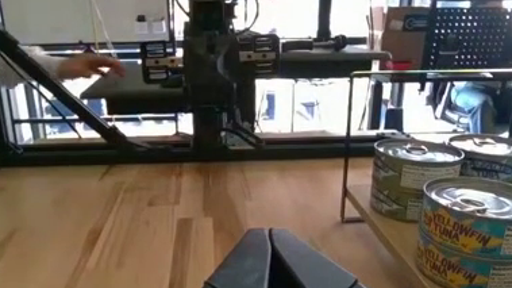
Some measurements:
**Check whether the tin at pixel 482,215 lies right of the TCP. Reply YES or NO.**
YES

**Quick check: fingertips to the silver-lidded can at pixel 414,162, along the approach axis, how far? No need to be exact.**
0.30 m

**fingertips to the tin at pixel 482,215, forward component along the tool axis only? No need to be exact.**
0.17 m

**Looking at the image, does the silver-lidded can at pixel 414,162 sit to the right of the end effector? Reply YES or NO.**
YES

